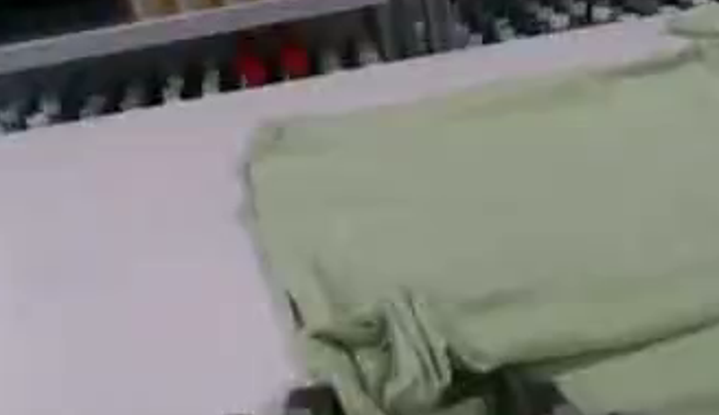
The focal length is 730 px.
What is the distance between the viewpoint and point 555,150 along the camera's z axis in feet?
1.270

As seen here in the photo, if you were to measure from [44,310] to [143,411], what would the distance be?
0.313 ft

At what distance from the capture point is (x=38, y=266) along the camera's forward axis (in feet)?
1.168

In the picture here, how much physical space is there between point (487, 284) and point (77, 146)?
32.7 cm

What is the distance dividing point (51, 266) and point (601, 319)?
25.6 centimetres

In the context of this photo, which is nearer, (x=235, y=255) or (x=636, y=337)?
(x=636, y=337)

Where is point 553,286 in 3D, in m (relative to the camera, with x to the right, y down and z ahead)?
(0.075, 0.031, 0.279)

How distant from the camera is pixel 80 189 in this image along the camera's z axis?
429mm

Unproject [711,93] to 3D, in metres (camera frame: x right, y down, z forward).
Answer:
(0.208, -0.067, 0.421)

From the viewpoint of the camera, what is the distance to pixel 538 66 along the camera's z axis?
51.4cm

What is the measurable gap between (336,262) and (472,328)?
0.086 m

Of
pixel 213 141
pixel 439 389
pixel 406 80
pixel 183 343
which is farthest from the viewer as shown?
pixel 406 80

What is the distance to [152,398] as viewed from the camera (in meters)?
0.259

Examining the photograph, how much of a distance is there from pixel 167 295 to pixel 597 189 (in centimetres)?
20.5

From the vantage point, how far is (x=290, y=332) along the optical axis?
0.281m

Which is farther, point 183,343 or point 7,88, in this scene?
point 7,88

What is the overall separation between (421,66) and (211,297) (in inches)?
11.72

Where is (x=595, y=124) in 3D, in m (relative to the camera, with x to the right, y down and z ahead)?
(0.133, -0.047, 0.407)

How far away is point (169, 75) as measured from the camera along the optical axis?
1.426m

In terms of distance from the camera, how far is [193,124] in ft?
1.636

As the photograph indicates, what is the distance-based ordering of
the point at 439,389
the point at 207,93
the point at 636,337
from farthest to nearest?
1. the point at 207,93
2. the point at 636,337
3. the point at 439,389

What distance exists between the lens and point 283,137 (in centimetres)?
43.8

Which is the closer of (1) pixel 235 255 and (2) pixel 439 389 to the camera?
(2) pixel 439 389
